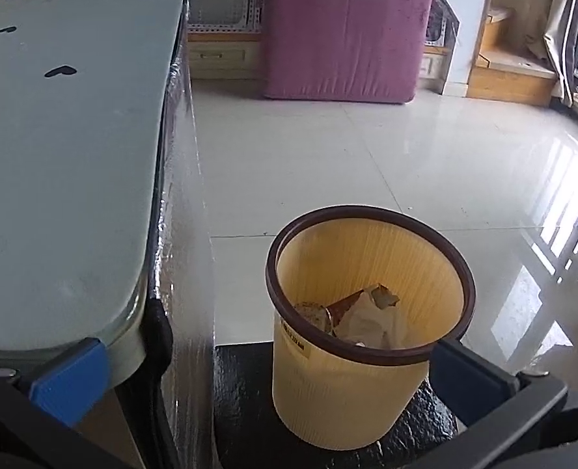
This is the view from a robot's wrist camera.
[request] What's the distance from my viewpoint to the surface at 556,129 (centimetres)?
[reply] approx. 234.2 cm
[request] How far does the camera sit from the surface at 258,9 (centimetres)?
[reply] approx. 205.5 cm
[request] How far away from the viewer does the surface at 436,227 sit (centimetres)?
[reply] approx. 152.2 cm
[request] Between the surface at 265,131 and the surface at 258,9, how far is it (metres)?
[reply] approx. 0.635 m
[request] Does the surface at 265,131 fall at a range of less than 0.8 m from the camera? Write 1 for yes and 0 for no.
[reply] 0
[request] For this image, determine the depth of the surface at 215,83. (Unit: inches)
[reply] approx. 88.3 in
